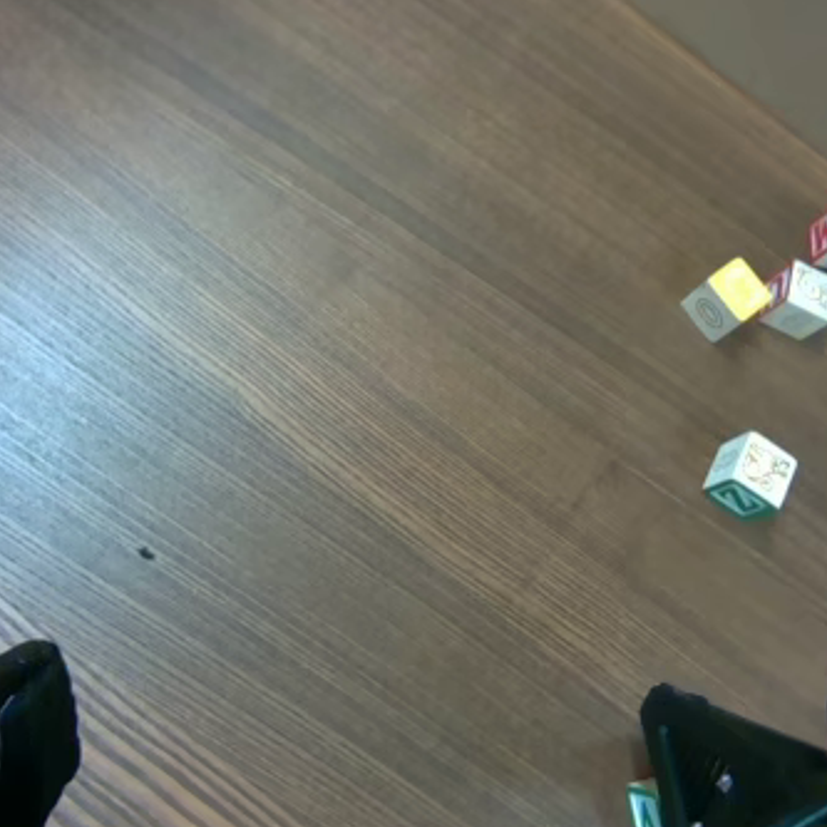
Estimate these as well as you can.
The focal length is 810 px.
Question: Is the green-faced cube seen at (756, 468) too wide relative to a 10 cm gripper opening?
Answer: Nope

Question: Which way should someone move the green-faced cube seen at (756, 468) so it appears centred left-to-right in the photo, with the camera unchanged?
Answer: Left

